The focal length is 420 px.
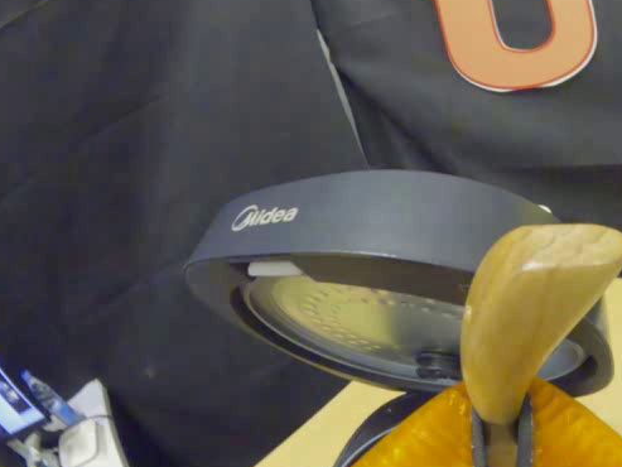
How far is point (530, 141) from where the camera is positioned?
638 millimetres

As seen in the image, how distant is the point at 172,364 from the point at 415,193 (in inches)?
44.33

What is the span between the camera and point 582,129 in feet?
1.840

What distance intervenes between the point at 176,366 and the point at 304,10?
1078mm

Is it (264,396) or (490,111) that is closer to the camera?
(490,111)

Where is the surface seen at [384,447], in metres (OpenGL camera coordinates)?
(0.013, -0.066, -0.097)

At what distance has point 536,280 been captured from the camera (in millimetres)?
76

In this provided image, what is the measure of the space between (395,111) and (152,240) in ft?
2.463

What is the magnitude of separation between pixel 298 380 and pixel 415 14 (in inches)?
46.34

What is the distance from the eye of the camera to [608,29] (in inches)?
17.61

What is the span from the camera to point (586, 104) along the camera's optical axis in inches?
21.10

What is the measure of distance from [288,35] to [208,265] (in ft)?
2.805

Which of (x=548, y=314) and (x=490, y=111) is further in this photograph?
(x=490, y=111)

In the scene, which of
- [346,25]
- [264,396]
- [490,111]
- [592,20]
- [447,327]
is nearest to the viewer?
[447,327]

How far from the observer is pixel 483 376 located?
0.097m

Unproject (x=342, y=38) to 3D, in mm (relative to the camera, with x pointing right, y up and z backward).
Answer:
(31, 500, -854)

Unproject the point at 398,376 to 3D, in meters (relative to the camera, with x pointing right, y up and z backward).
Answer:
(0.059, -0.125, -0.295)

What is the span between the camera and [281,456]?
1.748 feet

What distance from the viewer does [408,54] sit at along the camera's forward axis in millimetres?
768

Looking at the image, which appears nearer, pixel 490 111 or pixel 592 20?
pixel 592 20

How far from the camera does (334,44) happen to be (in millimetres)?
877

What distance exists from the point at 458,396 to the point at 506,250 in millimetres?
68

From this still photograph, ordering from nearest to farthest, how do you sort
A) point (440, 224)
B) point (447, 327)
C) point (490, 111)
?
point (440, 224)
point (447, 327)
point (490, 111)
